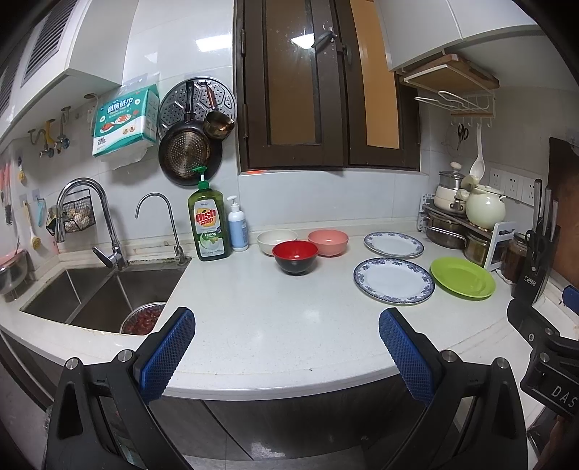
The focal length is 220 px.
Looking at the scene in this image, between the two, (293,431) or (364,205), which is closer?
(293,431)

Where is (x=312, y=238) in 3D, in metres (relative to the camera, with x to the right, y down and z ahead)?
(0.080, -0.024, 0.707)

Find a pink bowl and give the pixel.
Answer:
(328, 242)

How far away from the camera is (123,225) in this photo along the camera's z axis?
70.8 centimetres

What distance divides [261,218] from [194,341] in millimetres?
496

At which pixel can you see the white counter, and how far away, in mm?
[271,318], 428 mm

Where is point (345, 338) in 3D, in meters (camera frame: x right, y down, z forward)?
(0.105, 0.167, 0.365)

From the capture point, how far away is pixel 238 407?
308 mm

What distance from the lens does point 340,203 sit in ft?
2.553

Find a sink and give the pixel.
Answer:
(94, 293)

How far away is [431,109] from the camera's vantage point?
0.641m

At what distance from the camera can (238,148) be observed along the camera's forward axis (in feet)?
2.248

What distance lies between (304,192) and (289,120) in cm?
27.4

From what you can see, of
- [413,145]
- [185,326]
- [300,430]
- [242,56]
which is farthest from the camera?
[413,145]

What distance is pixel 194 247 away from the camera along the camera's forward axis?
762mm

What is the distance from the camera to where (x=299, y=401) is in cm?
31.2

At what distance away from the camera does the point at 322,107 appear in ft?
2.027

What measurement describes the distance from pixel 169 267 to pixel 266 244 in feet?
1.133

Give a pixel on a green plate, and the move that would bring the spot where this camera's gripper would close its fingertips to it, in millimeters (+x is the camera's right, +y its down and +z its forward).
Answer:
(461, 277), offset (504, 56, 359)

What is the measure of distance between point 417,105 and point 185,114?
925mm

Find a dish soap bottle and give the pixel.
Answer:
(209, 219)

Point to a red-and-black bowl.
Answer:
[295, 256]

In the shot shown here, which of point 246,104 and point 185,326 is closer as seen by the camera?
point 185,326
